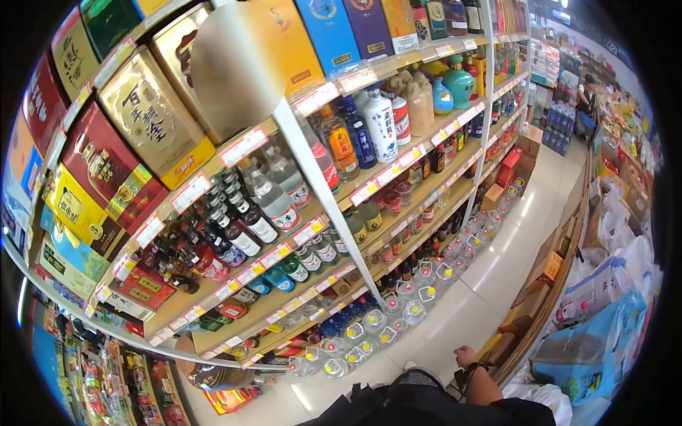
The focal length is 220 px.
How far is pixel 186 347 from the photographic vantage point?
834 mm

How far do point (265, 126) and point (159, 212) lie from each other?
0.272 m

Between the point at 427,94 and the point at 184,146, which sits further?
the point at 427,94

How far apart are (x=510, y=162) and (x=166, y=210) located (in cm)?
195.4

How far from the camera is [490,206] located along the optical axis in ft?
4.531

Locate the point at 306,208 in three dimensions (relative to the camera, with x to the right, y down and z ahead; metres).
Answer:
(-0.082, -0.021, 0.602)

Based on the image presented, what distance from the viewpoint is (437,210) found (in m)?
1.096

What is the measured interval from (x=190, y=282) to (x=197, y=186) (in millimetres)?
371

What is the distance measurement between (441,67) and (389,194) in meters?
0.592

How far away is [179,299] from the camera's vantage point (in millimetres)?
551

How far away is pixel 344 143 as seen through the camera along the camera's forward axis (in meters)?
0.531

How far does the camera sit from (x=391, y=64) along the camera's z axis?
0.400m

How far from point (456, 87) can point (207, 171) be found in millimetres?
835

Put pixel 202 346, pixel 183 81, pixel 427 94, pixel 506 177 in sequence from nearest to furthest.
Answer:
pixel 183 81 → pixel 427 94 → pixel 202 346 → pixel 506 177

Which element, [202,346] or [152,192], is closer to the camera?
[152,192]

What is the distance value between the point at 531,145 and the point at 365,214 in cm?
165.4

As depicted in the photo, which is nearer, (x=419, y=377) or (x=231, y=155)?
(x=231, y=155)

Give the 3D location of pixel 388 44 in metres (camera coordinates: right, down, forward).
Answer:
(0.126, -0.409, 0.388)

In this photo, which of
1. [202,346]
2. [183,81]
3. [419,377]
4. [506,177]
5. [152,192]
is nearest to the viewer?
[183,81]

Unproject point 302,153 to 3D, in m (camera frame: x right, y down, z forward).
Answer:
(-0.066, -0.125, 0.423)

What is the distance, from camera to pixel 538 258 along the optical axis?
1.123 meters

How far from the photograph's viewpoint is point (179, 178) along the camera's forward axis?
0.321m

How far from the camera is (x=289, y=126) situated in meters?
0.372
